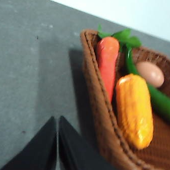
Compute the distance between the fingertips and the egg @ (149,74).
approx. 33.9 centimeters
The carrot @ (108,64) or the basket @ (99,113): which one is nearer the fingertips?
the basket
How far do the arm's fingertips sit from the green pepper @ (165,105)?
approx. 28.9 centimeters
